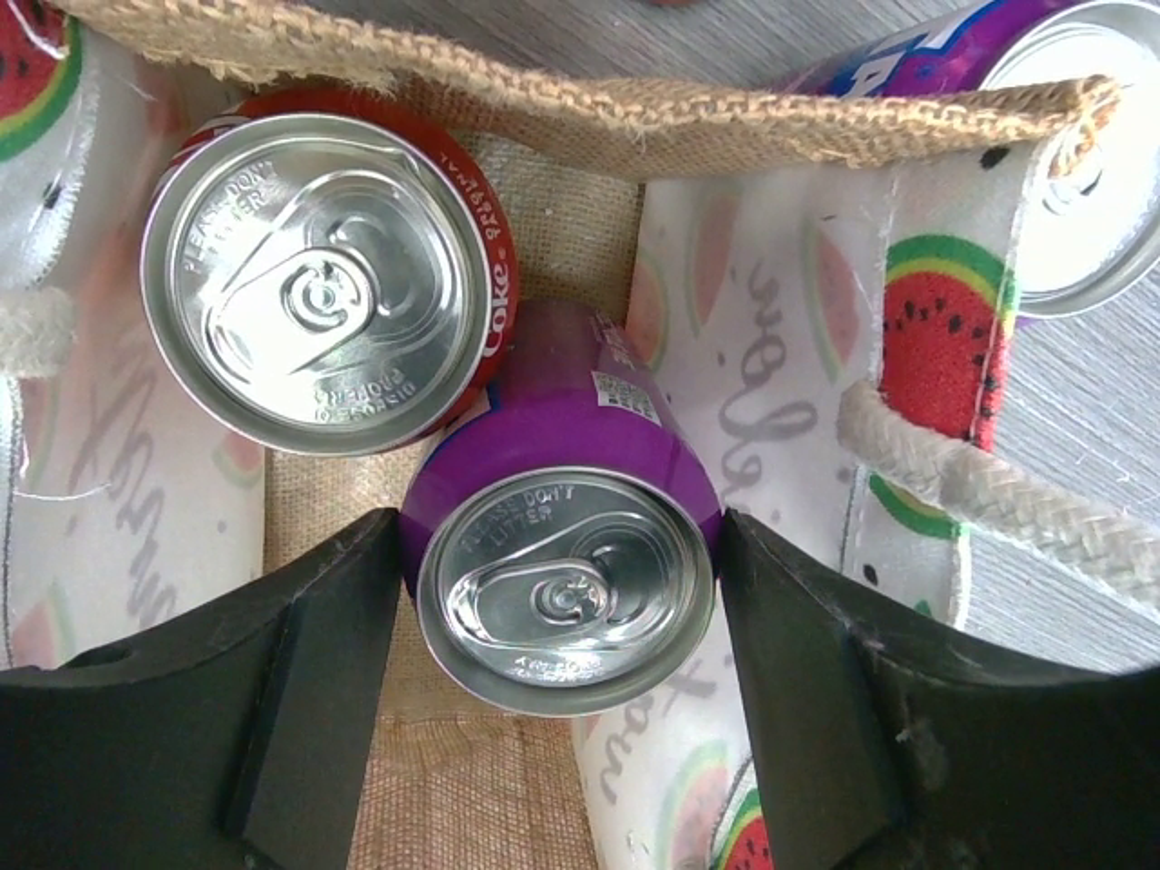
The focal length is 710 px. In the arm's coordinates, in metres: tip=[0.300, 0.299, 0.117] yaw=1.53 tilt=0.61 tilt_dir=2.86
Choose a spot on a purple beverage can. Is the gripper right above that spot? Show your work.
Purple beverage can: pixel (562, 580)
Going straight down, the gripper lands at: (559, 528)
Gap right in the picture ≈ -0.003 m
Gap up in the picture ≈ 0.000 m
Picture right, in the arm's axes = (cos(yaw), sin(yaw)) = (cos(1.53), sin(1.53)) = (0.041, 0.999)
Picture up, in the arm's axes = (-sin(yaw), cos(yaw)) = (-0.999, 0.041)
Move = gap right * picture right + gap up * picture up = -0.003 * (0.041, 0.999) + 0.000 * (-0.999, 0.041) = (0.000, -0.003) m
Goal = tip + move = (0.300, 0.299) + (0.000, -0.003) = (0.300, 0.296) m
Distance to move = sqrt(0.000^2 + (-0.003)^2) = 0.003 m
Lined up (within 0.02 m)? 0.003 < 0.02, so yes
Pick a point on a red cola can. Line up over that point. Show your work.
Red cola can: pixel (327, 281)
Going straight down, the gripper lands at: (559, 528)
Gap right in the picture ≈ -0.040 m
Gap up in the picture ≈ 0.052 m
Picture right, in the arm's axes = (cos(yaw), sin(yaw)) = (cos(1.53), sin(1.53)) = (0.041, 0.999)
Picture up, in the arm's axes = (-sin(yaw), cos(yaw)) = (-0.999, 0.041)
Move = gap right * picture right + gap up * picture up = -0.040 * (0.041, 0.999) + 0.052 * (-0.999, 0.041) = (-0.054, -0.038) m
Goal = tip + move = (0.300, 0.299) + (-0.054, -0.038) = (0.246, 0.261) m
Distance to move = sqrt((-0.054)^2 + (-0.038)^2) = 0.066 m
Lined up already (within 0.02 m)? 0.066 >= 0.02, so no
